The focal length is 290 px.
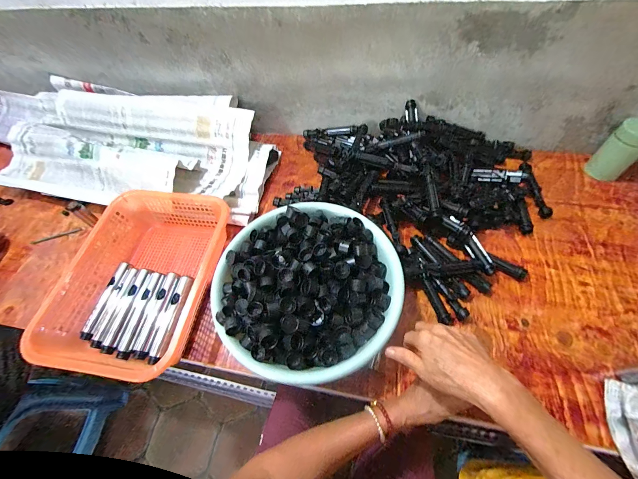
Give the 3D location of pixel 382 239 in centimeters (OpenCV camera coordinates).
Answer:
(10.9, 0.0, 49.5)

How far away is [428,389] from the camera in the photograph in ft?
1.27

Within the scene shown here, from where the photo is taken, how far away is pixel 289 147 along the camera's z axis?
783mm

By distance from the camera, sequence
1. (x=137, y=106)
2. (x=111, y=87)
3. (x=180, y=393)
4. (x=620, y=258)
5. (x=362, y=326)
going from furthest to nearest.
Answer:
(x=180, y=393)
(x=111, y=87)
(x=137, y=106)
(x=620, y=258)
(x=362, y=326)

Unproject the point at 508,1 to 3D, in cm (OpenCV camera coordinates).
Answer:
(32.4, -40.6, 49.2)

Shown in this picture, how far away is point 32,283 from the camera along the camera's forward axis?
0.61 meters

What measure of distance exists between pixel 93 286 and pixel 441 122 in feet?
2.69

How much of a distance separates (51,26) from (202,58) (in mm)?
371

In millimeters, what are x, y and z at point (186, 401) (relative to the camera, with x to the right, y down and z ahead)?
(-501, 610, 1089)

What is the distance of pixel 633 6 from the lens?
0.47m

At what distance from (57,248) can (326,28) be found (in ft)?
2.51

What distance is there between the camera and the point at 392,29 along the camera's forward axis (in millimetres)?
558

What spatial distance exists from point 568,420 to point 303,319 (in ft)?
1.37

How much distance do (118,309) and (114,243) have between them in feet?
0.50

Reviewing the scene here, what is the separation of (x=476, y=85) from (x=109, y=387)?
55.05 inches

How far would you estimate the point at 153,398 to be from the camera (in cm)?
107.5

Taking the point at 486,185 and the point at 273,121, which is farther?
the point at 273,121

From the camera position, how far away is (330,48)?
0.61 m

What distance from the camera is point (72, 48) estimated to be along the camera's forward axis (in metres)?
0.71

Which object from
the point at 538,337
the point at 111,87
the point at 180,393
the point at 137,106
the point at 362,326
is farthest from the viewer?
the point at 180,393

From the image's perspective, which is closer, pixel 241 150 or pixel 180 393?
pixel 241 150

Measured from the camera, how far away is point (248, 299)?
17.60 inches

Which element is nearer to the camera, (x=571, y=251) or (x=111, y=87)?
(x=571, y=251)
